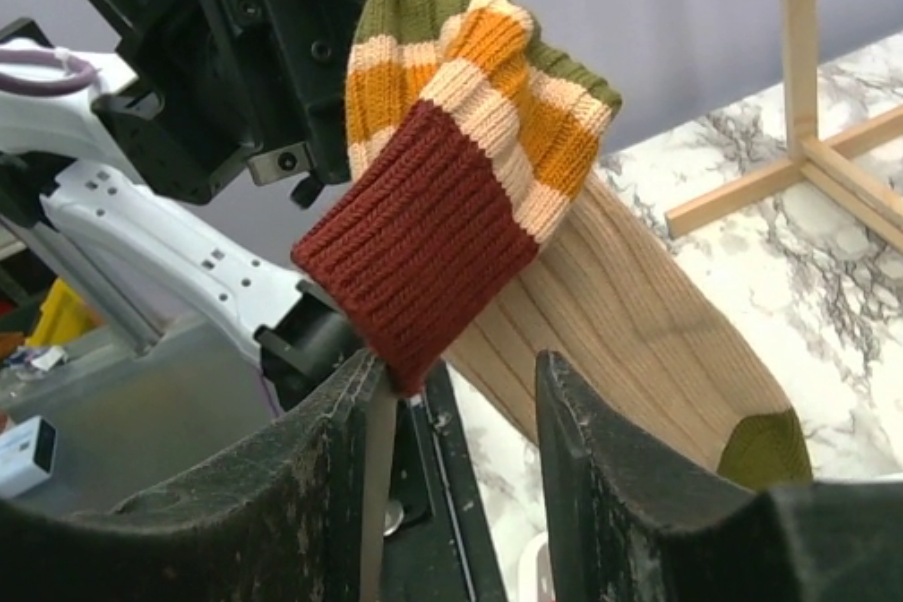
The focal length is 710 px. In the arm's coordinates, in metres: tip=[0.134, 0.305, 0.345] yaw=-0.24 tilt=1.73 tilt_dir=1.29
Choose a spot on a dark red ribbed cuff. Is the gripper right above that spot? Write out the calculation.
Dark red ribbed cuff: pixel (418, 248)
Where the gripper would land: (461, 367)
Offset right in the picture ≈ 0.002 m
Offset up in the picture ≈ 0.003 m
Picture right, in the arm's axes = (cos(yaw), sin(yaw)) = (cos(-0.24), sin(-0.24)) = (0.971, -0.238)
Picture up, in the arm's axes = (-sin(yaw), cos(yaw)) = (0.238, 0.971)
Move = offset right * picture right + offset up * picture up = 0.002 * (0.971, -0.238) + 0.003 * (0.238, 0.971) = (0.003, 0.002) m
Goal = tip + move = (0.134, 0.305) + (0.003, 0.002) = (0.137, 0.307) m
Distance to move = sqrt(0.003^2 + 0.002^2) = 0.004 m
Lined up (within 0.02 m)? 0.004 < 0.02, so yes
